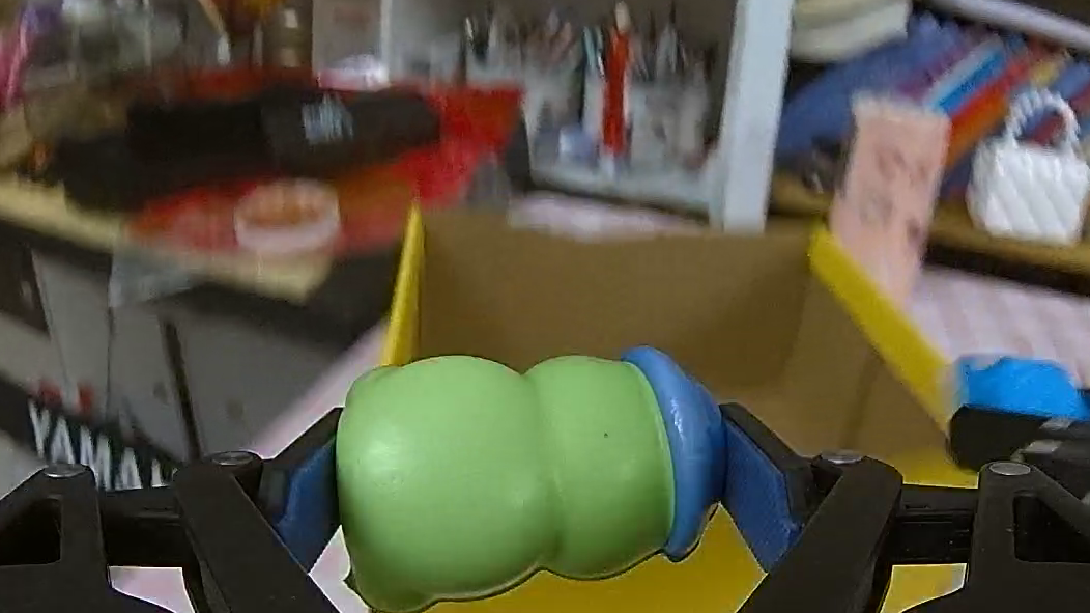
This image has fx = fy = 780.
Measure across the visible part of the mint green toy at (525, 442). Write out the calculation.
Real size ~ 3.5 cm
Endpoints: (513, 371), (549, 570)
Size in pixels = sqrt((549 - 513)**2 + (570 - 371)**2) = 202 px
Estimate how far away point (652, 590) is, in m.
0.259
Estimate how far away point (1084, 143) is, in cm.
67.8
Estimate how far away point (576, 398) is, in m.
0.131
